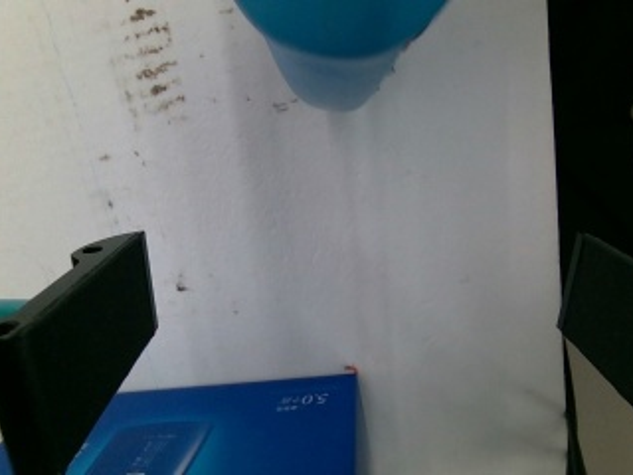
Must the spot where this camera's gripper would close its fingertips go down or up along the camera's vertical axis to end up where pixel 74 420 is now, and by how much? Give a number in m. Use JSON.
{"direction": "down", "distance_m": 0.023}

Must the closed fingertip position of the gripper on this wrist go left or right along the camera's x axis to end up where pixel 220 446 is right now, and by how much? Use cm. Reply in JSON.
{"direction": "left", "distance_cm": 6.7}

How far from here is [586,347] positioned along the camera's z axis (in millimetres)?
91

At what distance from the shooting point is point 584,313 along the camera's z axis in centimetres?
9.1

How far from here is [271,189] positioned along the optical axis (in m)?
0.286

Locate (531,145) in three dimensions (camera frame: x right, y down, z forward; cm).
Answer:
(13.3, -5.7, 26.5)

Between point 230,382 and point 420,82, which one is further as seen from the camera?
point 230,382

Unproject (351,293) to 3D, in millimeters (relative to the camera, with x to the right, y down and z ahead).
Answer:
(24, 39, 299)

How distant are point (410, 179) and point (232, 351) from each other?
0.583ft

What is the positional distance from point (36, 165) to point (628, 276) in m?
0.339

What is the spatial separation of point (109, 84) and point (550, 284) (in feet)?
1.048

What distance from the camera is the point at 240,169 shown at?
0.285m

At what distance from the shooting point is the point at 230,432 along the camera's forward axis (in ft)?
0.875

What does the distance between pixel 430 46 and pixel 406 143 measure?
0.192 feet

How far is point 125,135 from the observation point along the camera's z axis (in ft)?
0.941

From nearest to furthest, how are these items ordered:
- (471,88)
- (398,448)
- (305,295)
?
(471,88)
(305,295)
(398,448)

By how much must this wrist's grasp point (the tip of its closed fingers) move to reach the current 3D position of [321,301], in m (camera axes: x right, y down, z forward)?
(-0.007, 0.038, 0.189)

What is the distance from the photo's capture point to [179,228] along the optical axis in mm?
299

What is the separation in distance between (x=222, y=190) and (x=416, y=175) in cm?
12.8

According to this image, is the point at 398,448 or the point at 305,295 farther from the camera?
the point at 398,448

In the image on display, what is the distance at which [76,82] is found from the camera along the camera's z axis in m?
0.282

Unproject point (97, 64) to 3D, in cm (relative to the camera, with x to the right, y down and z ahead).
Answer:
(-14.2, -11.2, 27.8)

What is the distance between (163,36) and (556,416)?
373 millimetres

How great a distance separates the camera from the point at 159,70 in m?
0.275

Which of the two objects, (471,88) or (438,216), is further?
(438,216)

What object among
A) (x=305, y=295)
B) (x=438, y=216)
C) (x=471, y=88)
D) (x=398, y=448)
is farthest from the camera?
(x=398, y=448)

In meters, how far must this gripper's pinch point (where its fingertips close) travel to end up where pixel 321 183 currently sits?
0.174
